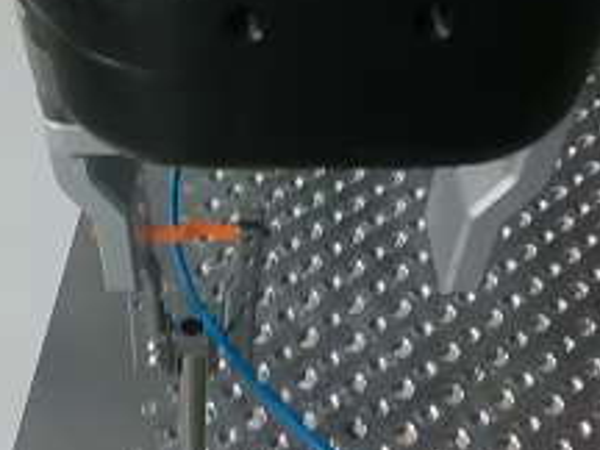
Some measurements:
Compute the depth of the spot at pixel (359,390) in camera coordinates. approx. 355 mm
What's the distance to the spot at pixel (54,343) from the camera position? approx. 350 mm
What distance separates the spot at pixel (568,373) from the camera? approx. 366 mm
Now find how far the spot at pixel (87,323) is from the spot at pixel (568,373). approx. 205 mm
What distance is the spot at pixel (534,340) from the camera at? approx. 376 mm
the spot at pixel (498,320) further than 200 mm from cam
(Y/N) Y
distance from the spot at pixel (54,343) to the spot at pixel (498,320)? approx. 195 mm
